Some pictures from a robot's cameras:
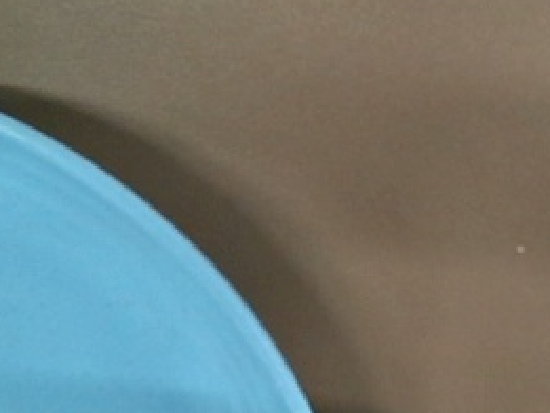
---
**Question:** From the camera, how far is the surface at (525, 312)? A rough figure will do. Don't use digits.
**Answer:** Sixteen centimetres

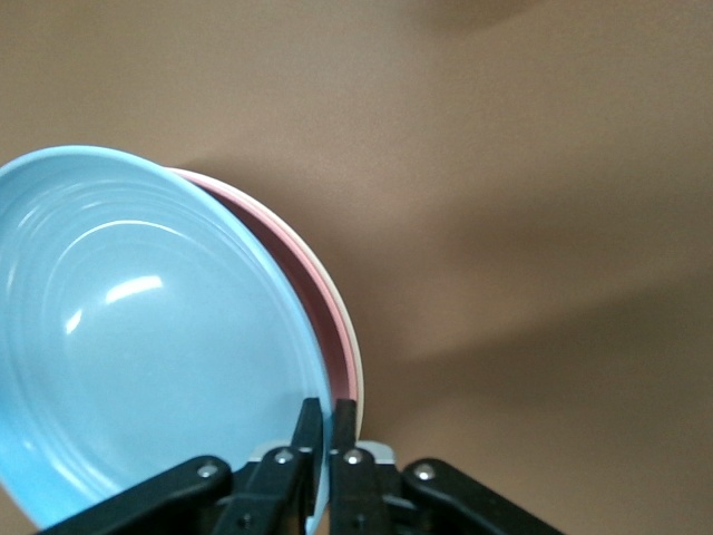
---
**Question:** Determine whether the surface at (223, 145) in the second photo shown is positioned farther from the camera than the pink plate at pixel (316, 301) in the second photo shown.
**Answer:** Yes

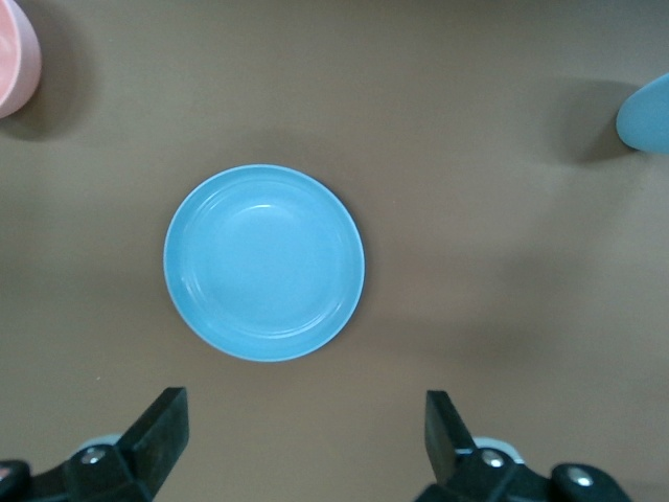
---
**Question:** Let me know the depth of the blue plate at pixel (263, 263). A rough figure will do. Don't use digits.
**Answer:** Forty-two centimetres

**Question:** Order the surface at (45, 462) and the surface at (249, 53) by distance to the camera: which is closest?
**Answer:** The surface at (249, 53)

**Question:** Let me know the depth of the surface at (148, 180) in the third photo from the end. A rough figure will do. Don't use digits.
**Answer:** Sixteen centimetres

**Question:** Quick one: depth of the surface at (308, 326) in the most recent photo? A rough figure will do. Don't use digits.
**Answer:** Forty-two centimetres

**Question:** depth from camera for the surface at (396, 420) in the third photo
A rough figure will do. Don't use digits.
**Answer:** Forty-five centimetres

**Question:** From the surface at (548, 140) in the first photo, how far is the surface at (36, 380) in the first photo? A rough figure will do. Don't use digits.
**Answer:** Eleven centimetres

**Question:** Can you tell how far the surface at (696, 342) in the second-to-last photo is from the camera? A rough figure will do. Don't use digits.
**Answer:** Nineteen centimetres

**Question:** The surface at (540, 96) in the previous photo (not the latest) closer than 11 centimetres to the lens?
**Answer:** No

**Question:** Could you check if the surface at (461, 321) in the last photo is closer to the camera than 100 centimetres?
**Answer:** Yes

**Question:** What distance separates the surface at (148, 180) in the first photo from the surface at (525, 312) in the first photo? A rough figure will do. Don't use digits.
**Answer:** Eight centimetres

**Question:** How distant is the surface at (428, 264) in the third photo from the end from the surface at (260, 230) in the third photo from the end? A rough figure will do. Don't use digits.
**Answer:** Three centimetres

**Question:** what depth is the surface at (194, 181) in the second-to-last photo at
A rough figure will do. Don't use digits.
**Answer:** Eighteen centimetres

